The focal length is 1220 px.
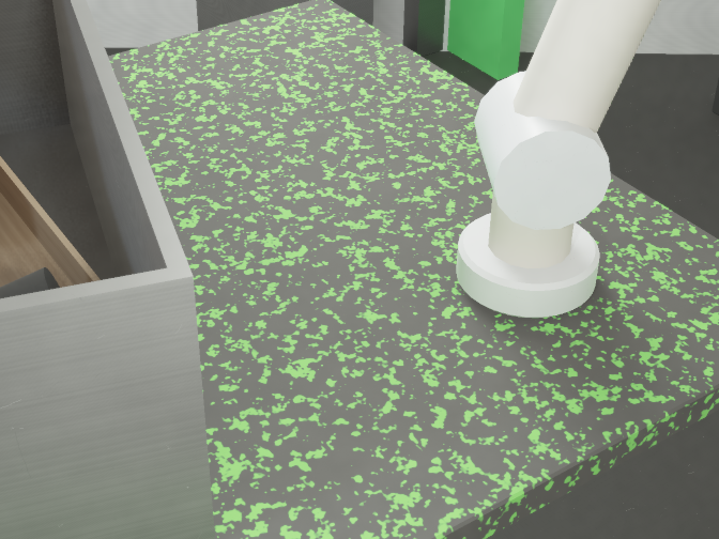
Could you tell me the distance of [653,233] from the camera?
43.51 inches

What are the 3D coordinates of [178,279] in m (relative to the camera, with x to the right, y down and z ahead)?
(-0.100, 0.006, 0.674)

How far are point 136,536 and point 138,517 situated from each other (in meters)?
0.017

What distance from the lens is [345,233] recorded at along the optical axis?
3.607 feet

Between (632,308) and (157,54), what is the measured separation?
65.0 cm

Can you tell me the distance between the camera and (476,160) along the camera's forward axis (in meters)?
1.204

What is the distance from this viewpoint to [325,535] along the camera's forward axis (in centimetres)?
81.3

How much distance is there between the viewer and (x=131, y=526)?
0.772 metres

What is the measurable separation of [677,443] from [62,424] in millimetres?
1626

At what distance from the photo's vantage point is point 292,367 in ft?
3.118

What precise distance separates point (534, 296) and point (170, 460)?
0.362 m

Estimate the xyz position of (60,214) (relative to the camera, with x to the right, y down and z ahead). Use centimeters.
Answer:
(-27.4, -5.1, 111.4)

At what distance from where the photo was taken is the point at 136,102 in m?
1.294

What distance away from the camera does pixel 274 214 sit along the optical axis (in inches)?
44.22

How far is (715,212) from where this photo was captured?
107.77 inches

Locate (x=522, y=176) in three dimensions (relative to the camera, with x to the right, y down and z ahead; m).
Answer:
(0.124, -0.070, 0.930)
